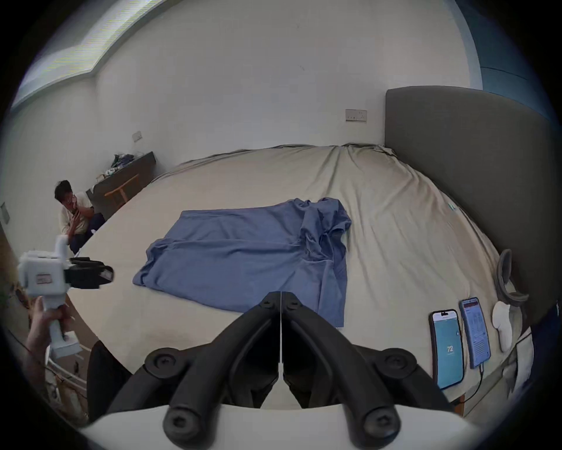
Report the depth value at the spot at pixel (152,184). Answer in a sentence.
From the lens, the spot at pixel (152,184) is about 42.5 inches away.

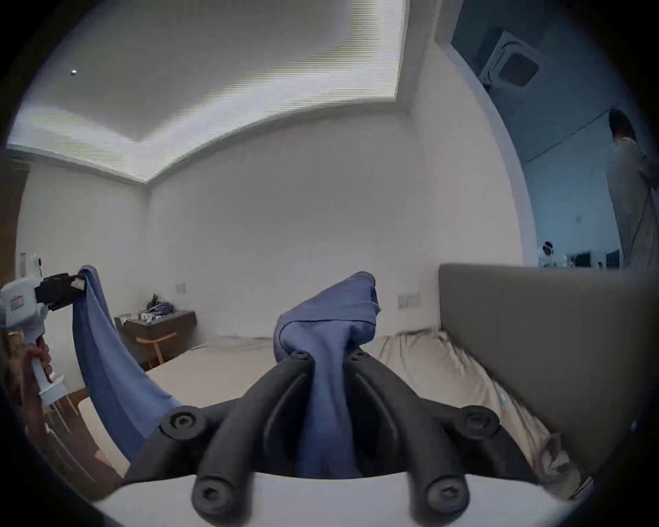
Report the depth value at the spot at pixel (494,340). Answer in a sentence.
From the lens, the spot at pixel (494,340) is about 24.1 inches away.

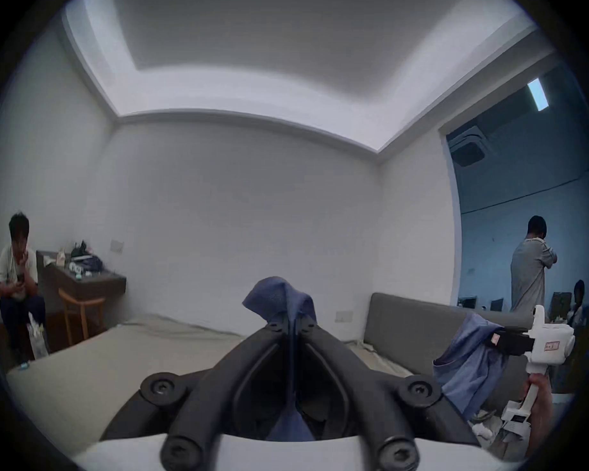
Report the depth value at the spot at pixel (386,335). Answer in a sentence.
From the lens, the spot at pixel (386,335) is about 47.3 inches away.

